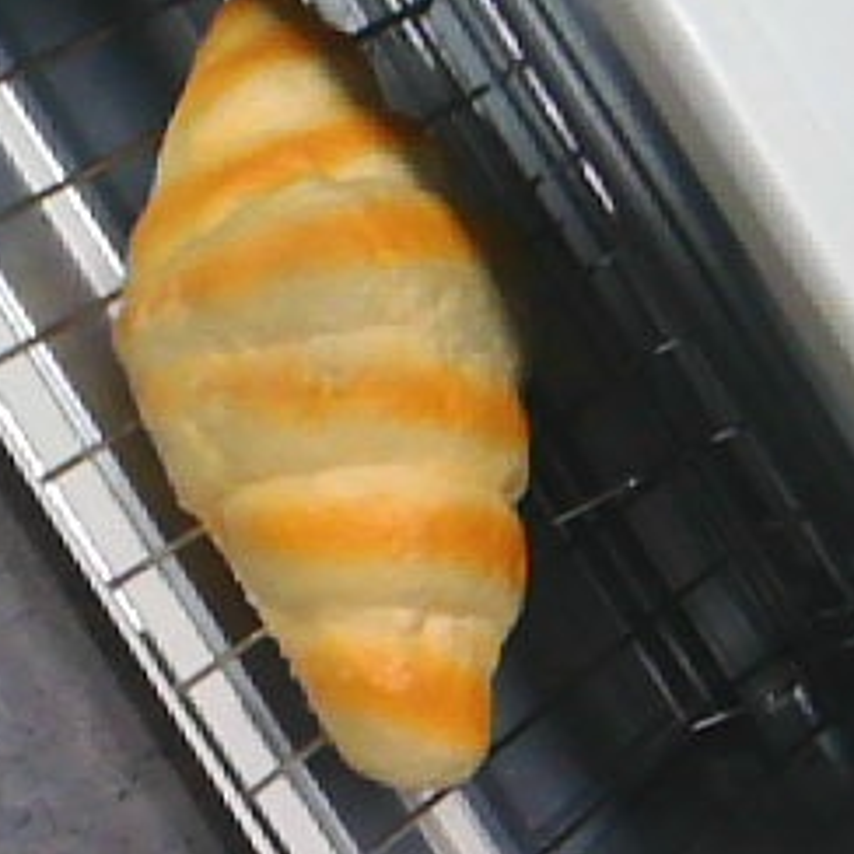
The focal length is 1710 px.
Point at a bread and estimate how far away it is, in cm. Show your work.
Pixel: (320, 348)
Edges: (180, 491), (501, 292)
Span in pixels = √((501 - 180)² + (491 - 292)²) = 378 px
True span ≈ 6.6 cm
Depth = focal length × true span / span in pixels = 1710 × 6.6 / 378 = 29.9 cm
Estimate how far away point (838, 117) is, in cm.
23.2
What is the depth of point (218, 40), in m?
0.321
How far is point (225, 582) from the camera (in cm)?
32.0
